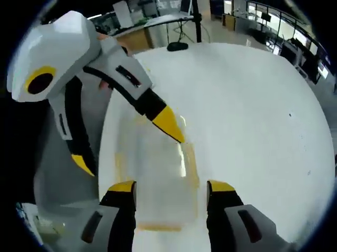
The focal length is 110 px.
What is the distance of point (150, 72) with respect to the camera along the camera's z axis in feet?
1.17

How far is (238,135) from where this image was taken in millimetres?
216

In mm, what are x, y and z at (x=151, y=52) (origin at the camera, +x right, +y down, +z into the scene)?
(-96, -382, 449)

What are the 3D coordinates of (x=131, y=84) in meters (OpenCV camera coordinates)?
(-0.033, -0.038, 0.086)

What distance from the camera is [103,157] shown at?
244 mm

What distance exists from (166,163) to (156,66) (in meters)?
0.34

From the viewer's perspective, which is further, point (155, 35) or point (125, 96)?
point (155, 35)

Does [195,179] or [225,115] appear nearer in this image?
[195,179]

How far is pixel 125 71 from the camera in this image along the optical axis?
81 millimetres

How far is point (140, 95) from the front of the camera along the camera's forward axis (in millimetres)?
92

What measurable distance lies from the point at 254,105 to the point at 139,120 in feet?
1.04

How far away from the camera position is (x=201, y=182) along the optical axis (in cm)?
19.0

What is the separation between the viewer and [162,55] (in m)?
0.41

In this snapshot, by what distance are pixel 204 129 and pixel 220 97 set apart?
10.7cm

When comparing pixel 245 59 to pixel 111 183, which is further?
pixel 245 59

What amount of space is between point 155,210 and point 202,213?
91 mm

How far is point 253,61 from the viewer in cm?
33.5
